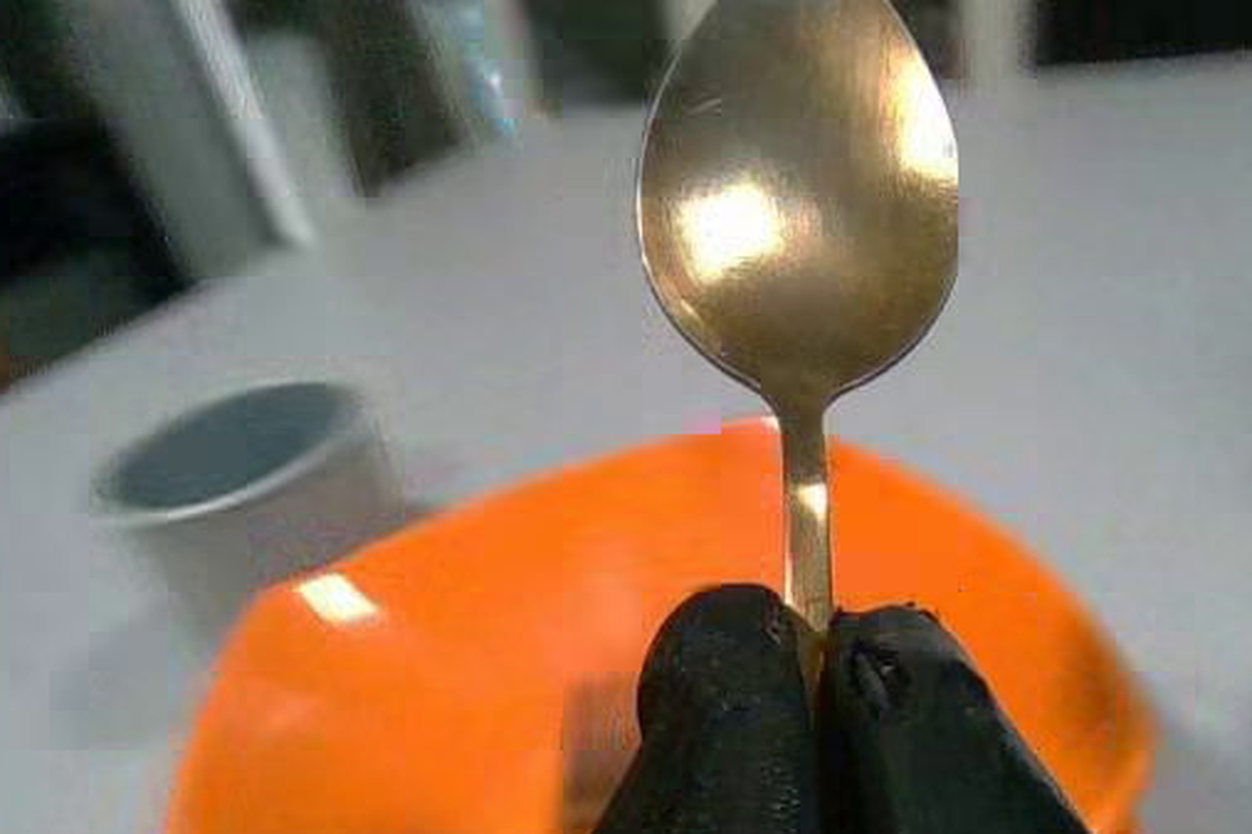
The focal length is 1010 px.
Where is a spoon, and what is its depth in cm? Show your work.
Position in the image: (796, 196)
Endpoints: (655, 294), (949, 294)
Apparent size = 949 - 655 = 294 px
True size ≈ 3.4 cm
Distance = focal length × true size / apparent size = 1010 × 3.4 / 294 = 11.7 cm
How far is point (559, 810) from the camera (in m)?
0.229
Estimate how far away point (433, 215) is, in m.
0.823
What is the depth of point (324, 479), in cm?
27.5
